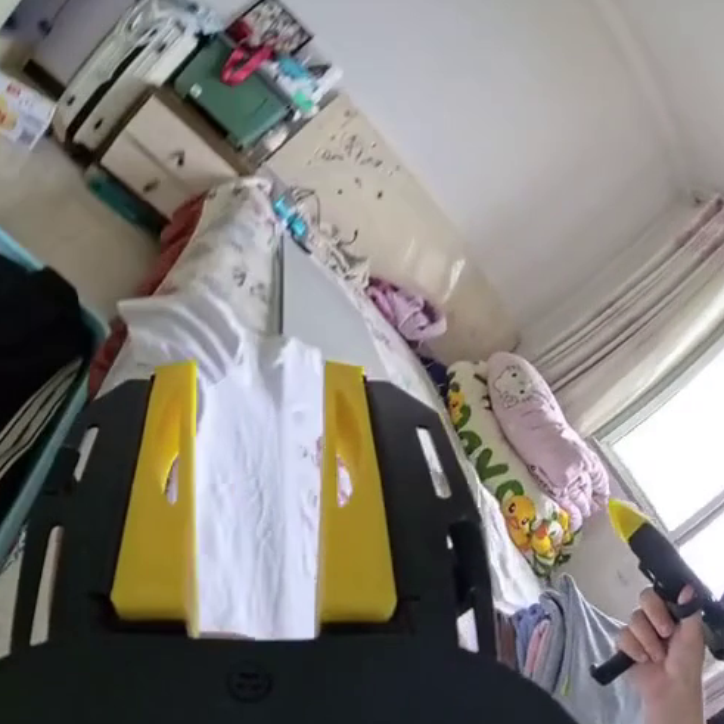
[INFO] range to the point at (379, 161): 228 centimetres
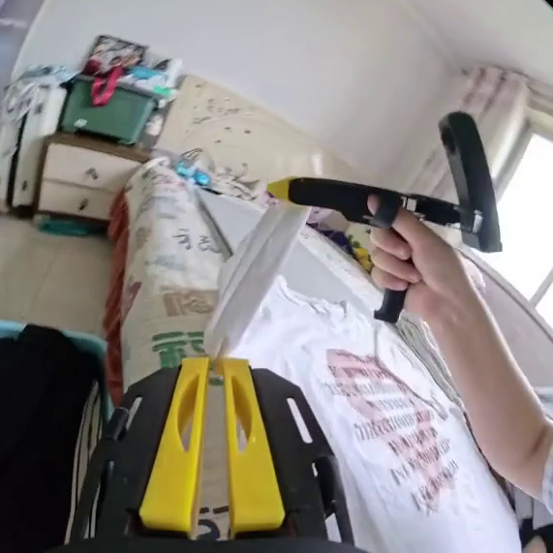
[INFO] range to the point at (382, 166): 279 centimetres
